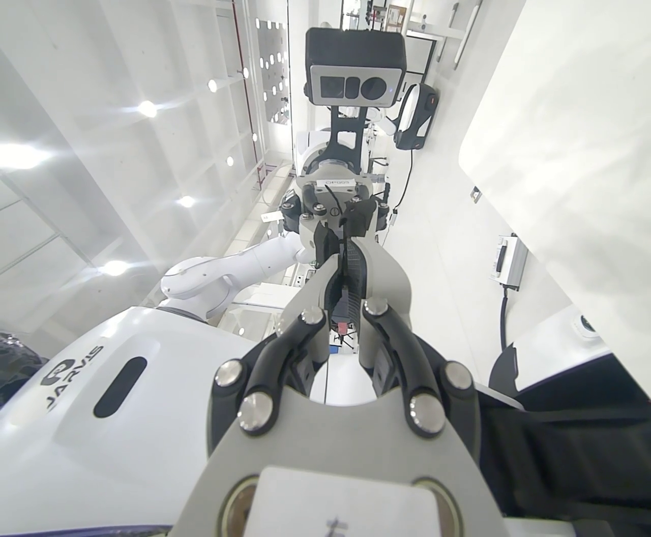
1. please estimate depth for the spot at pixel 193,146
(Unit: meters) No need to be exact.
5.16 m or so.
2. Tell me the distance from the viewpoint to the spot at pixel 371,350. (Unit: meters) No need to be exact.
Its depth is about 0.09 m.
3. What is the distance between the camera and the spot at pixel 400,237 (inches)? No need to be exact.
Depth: 126 in.
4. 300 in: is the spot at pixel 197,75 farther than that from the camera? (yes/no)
No.
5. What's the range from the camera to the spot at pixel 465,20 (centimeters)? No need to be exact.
Maybe 203 cm.
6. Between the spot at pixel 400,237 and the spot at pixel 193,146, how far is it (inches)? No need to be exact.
I get 203 in.
